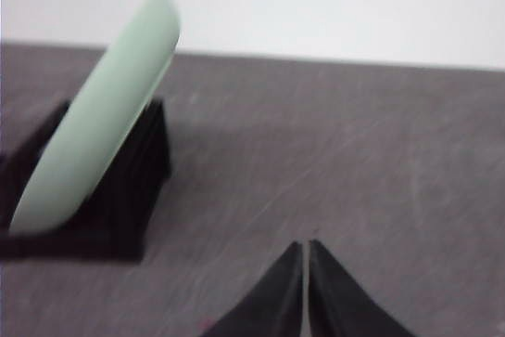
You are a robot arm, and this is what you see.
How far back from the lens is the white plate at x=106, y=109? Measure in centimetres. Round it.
Around 22 centimetres.
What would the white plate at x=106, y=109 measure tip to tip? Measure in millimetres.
Probably 166 millimetres.
